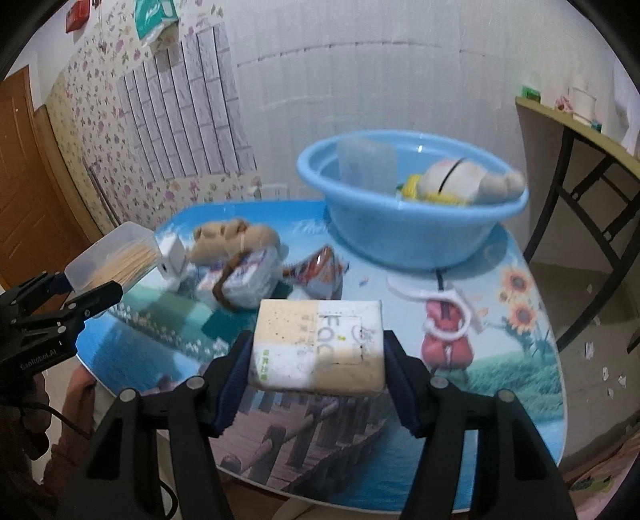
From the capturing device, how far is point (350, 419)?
0.141 metres

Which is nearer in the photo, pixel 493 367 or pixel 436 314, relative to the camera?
pixel 493 367

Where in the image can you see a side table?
(580, 132)

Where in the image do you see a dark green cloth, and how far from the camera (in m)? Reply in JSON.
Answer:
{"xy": [218, 322], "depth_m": 0.208}

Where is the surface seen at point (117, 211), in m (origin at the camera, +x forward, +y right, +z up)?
(1.175, -1.308, 0.383)

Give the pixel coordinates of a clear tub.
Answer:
(366, 164)

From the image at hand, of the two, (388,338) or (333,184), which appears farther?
(333,184)

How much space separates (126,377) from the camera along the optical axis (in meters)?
0.171

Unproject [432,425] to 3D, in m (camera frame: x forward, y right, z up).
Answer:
(0.059, 0.036, -0.048)

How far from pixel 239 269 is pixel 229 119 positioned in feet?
2.468

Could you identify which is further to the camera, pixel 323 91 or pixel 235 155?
pixel 235 155

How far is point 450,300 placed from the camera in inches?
7.46

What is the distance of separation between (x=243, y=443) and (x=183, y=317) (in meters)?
0.144

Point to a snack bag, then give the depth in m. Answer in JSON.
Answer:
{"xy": [320, 272], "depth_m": 0.209}

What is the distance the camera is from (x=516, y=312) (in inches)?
6.92

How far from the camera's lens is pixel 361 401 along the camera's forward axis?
15.0 cm

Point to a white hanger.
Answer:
(436, 298)

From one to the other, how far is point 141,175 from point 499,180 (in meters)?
1.355

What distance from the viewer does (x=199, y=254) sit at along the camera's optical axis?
25.9 cm

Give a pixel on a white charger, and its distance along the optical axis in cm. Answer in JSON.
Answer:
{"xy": [174, 252], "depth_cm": 26.5}

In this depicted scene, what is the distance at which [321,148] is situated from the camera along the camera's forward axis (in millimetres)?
278

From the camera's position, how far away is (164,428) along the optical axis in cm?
5.9

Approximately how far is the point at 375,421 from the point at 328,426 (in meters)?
0.032
